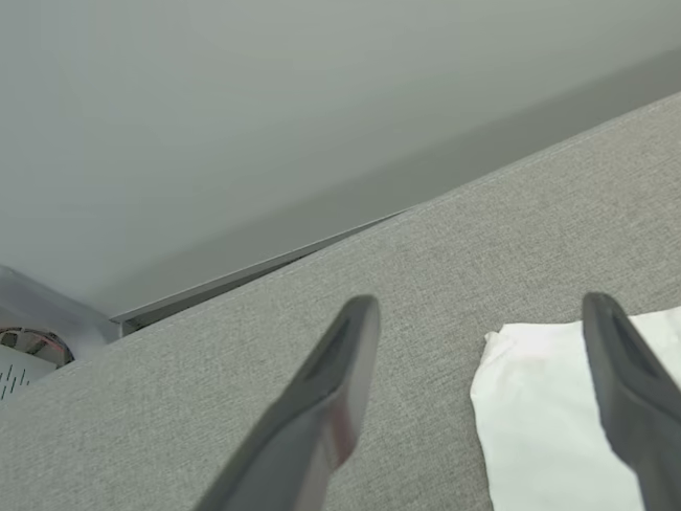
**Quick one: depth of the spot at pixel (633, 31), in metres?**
0.388 m, roughly.

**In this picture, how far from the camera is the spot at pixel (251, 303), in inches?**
Depth: 11.5 in.

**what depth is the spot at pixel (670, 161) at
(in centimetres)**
About 25.0 cm from the camera.

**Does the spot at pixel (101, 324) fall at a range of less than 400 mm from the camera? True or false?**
False

